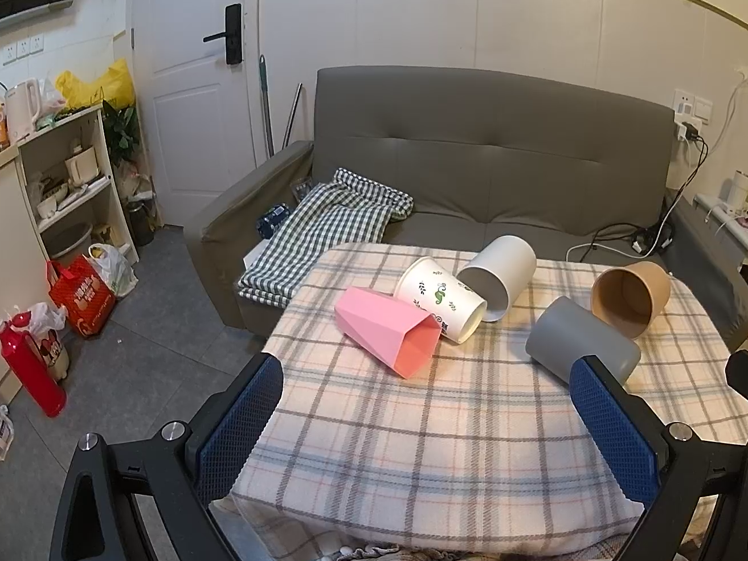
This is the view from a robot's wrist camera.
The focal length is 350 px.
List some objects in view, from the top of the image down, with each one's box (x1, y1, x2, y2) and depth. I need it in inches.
checkered cloth: [238, 168, 414, 309]; 37.3 in
light gray cup: [457, 235, 537, 322]; 14.4 in
white patterned paper cup: [393, 256, 487, 343]; 14.0 in
brown cup: [591, 261, 671, 339]; 16.4 in
pink cup: [334, 287, 441, 378]; 11.6 in
light gray cup: [526, 296, 641, 386]; 11.8 in

